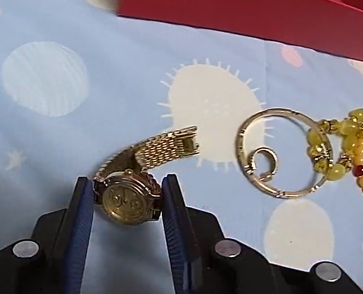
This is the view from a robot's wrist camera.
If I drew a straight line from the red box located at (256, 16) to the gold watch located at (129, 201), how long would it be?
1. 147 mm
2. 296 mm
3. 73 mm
1. 147 mm

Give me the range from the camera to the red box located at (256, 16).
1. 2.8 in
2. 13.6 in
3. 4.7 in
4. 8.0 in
4. 8.0 in

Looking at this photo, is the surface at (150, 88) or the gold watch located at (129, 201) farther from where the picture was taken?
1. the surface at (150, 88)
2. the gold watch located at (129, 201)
1. the surface at (150, 88)

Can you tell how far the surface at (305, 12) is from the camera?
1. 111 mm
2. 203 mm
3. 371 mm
2. 203 mm

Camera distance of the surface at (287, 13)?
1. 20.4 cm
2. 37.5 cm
1. 20.4 cm

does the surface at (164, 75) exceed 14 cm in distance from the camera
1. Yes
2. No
1. Yes

